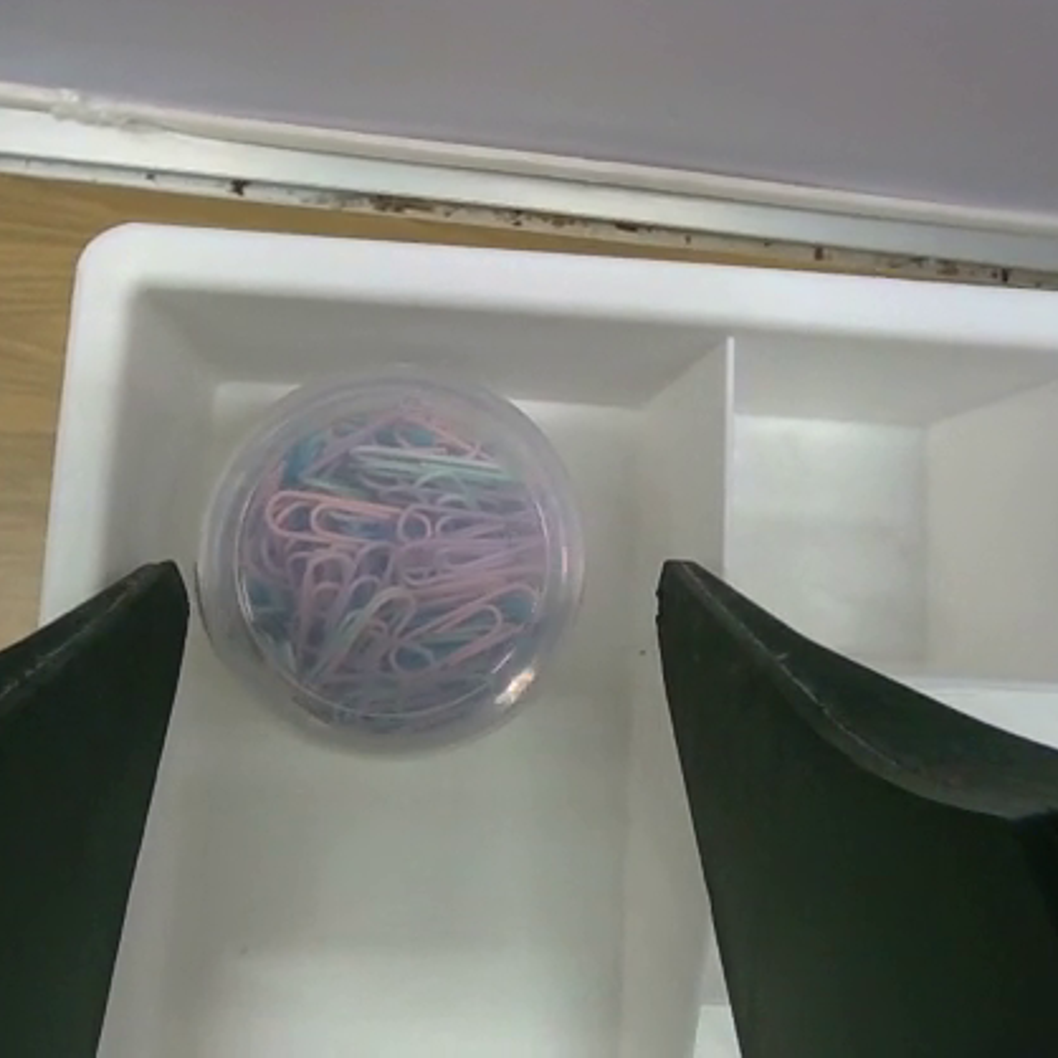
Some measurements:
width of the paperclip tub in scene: 6.2 cm.
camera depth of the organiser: 14.7 cm.
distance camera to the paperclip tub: 16.5 cm.
